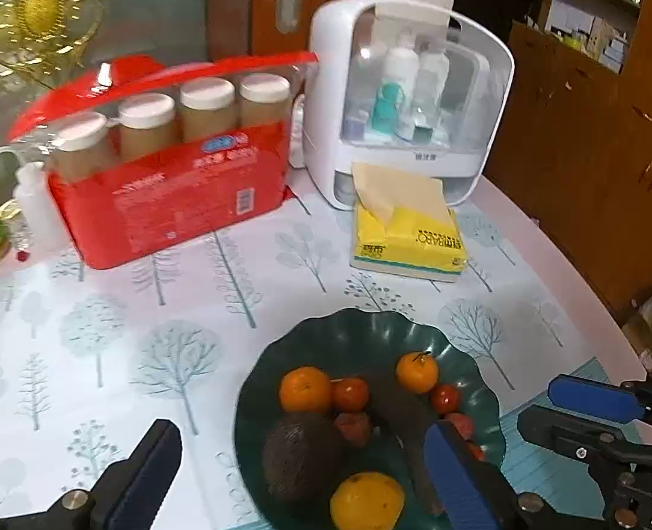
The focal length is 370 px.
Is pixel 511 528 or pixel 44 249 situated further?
pixel 44 249

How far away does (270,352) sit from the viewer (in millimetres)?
318

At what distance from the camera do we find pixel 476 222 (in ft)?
1.81

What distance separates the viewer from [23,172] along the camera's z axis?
0.34 m

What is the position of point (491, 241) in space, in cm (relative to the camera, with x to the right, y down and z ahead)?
(25.0, -4.3, 52.4)

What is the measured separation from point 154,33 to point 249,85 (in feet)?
0.76

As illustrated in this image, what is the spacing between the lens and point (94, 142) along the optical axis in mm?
284

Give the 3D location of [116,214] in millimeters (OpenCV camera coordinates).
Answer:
(-219, -62, 347)

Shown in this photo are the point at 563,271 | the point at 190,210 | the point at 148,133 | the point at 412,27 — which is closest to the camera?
the point at 148,133

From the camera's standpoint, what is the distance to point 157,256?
1.387 ft

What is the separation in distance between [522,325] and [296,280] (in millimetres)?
287

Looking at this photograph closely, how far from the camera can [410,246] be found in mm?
413

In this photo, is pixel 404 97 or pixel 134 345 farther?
pixel 404 97

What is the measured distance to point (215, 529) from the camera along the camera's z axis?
0.22 meters

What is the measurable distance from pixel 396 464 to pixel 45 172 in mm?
433

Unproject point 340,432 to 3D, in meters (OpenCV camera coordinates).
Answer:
(0.012, 0.125, 0.259)

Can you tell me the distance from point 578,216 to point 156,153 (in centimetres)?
190.9

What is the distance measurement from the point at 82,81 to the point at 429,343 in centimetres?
43.7

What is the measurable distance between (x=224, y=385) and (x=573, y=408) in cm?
28.3

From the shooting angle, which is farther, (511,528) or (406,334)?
(406,334)

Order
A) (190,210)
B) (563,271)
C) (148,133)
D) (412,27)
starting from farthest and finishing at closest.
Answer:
(563,271), (412,27), (190,210), (148,133)

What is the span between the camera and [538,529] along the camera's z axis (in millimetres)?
58

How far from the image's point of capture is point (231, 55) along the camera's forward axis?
19.83 inches
